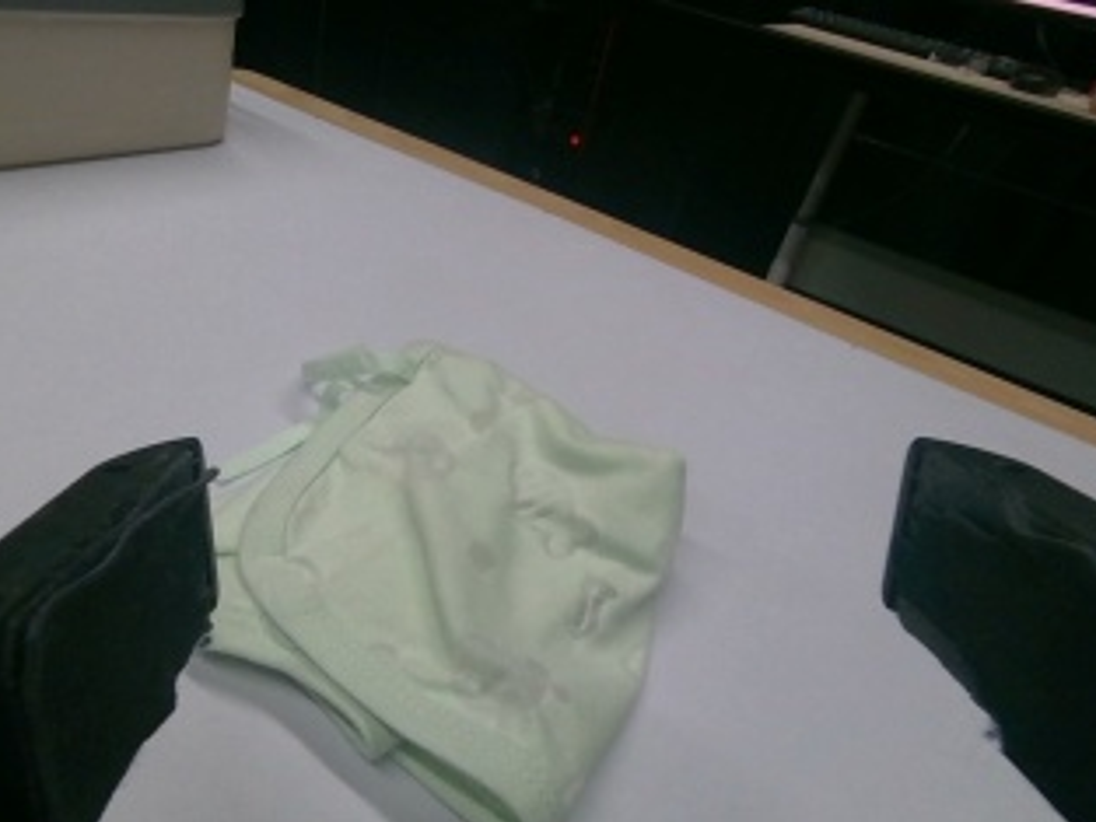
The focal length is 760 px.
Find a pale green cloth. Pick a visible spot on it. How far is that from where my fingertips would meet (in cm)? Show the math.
Where the fingertips would meet: at (545, 477), depth ≈ 11.2 cm
Pale green cloth: at (446, 533), depth ≈ 20.0 cm
Ahead = object depth - fingertip depth = 20.0 - 11.2 = 8.8 cm
Right of the fingertips ≈ -1.9 cm
Down from the fingertips ≈ 2.1 cm
Straight-line distance = sqrt(ahead^2 + right^2 + down^2) = sqrt(8.8^2 + (-1.9)^2 + 2.1^2) = 9.2 cm
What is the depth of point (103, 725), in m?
0.067
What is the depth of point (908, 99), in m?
1.054
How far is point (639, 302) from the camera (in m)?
0.401
